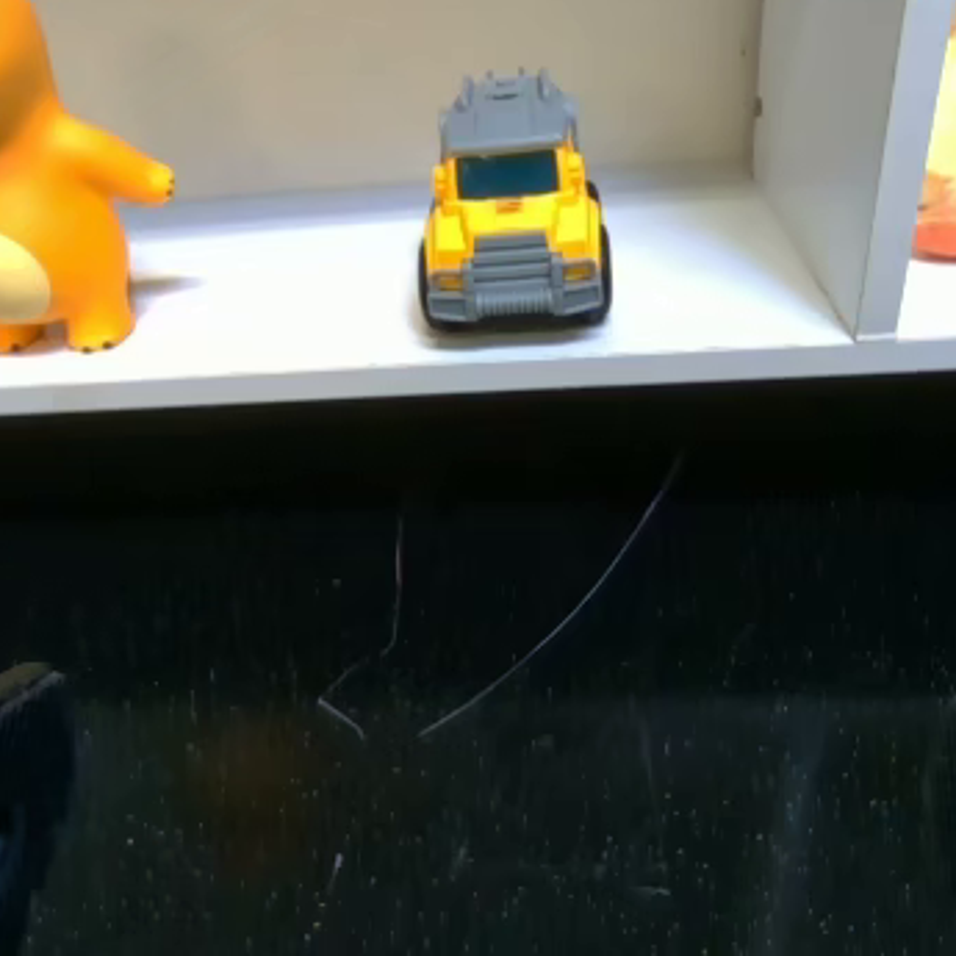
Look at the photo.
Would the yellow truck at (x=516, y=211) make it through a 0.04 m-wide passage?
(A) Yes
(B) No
B
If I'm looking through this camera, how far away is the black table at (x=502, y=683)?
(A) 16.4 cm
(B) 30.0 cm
B
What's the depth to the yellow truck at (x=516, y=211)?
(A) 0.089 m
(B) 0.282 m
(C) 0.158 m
B
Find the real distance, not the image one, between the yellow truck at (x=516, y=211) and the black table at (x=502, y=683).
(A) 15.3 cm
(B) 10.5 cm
A
